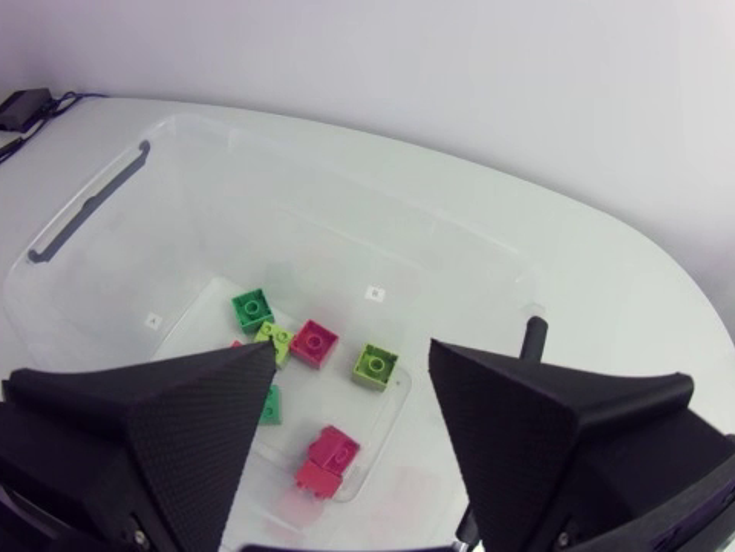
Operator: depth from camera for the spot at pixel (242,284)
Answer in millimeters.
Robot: approx. 334 mm
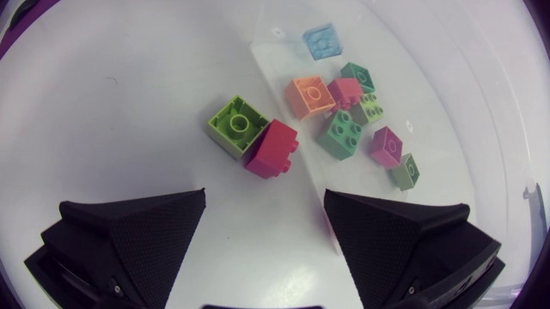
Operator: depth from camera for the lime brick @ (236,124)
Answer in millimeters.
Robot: approx. 141 mm
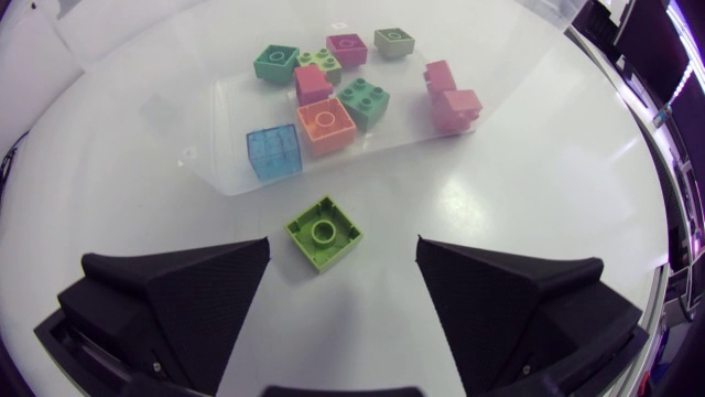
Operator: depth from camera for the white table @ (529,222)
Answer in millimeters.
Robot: approx. 163 mm
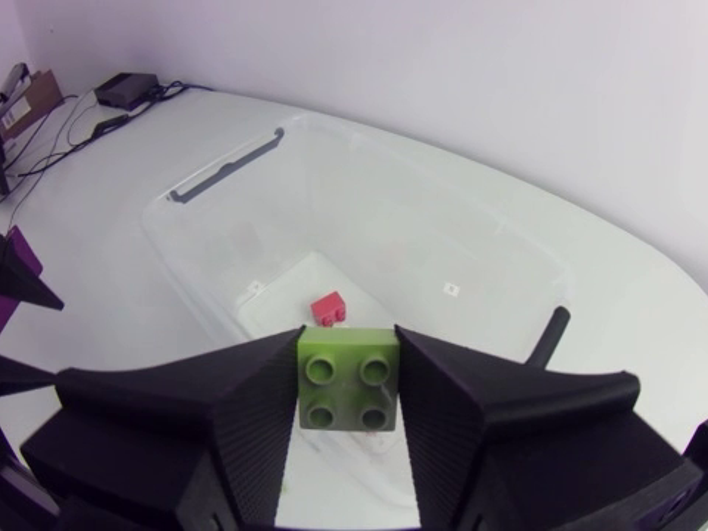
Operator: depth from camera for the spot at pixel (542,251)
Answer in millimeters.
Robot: approx. 205 mm
